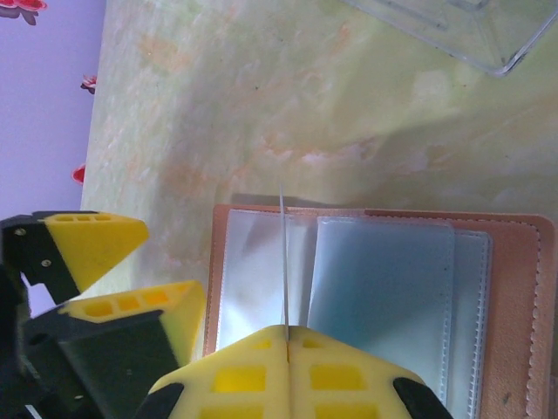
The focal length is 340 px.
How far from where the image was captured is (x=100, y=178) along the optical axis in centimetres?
47.9

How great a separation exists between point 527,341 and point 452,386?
2.5cm

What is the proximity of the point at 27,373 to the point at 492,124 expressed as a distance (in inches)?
7.52

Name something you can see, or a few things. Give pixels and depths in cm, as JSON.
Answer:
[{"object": "thin sheet", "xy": [283, 253], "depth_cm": 15.5}]

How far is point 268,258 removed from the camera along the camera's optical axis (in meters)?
0.17

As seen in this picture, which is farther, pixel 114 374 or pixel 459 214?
pixel 114 374

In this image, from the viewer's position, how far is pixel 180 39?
307 millimetres

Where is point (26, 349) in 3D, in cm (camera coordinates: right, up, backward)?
(-9.0, -4.9, -11.9)

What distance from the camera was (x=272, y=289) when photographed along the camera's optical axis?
0.16m

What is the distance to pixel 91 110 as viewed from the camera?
644mm

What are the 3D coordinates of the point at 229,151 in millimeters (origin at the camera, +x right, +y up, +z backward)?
(-34, 38, -221)

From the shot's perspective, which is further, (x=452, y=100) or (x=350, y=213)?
(x=350, y=213)

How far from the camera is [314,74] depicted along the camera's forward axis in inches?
6.63

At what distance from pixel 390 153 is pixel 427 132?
1.6 cm

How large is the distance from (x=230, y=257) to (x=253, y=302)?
31 mm

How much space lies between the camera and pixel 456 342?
10.1 centimetres

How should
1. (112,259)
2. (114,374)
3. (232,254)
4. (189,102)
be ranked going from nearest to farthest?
(114,374), (232,254), (112,259), (189,102)

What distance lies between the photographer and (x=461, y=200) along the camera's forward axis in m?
0.11
